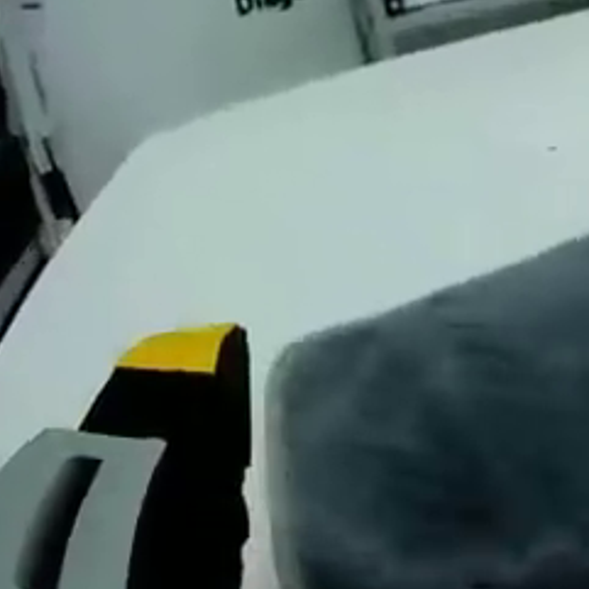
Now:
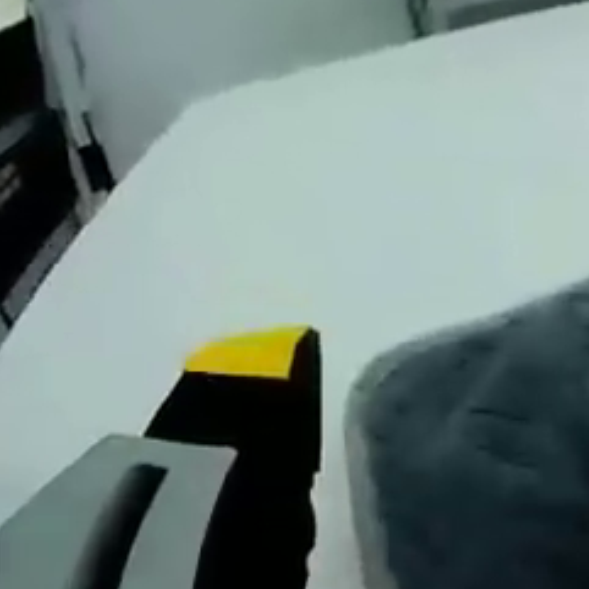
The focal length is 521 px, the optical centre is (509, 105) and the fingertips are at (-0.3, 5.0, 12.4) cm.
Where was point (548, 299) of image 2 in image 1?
[419, 302]
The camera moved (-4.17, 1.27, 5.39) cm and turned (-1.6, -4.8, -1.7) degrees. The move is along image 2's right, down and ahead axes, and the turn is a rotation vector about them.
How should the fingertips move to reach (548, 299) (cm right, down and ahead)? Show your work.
In image 1: (419, 302)
Lens distortion: too large to triangulate
Estimated depth ~ 19.0 cm
Right of the camera ~ 1.5 cm
Down from the camera ~ 7.5 cm
Offset = (right, down, depth) - fingertips = (1.5, 7.5, 19.0) - (-0.3, 5.0, 12.4) = (1.8, 2.5, 6.6) cm
Between the fingers? no
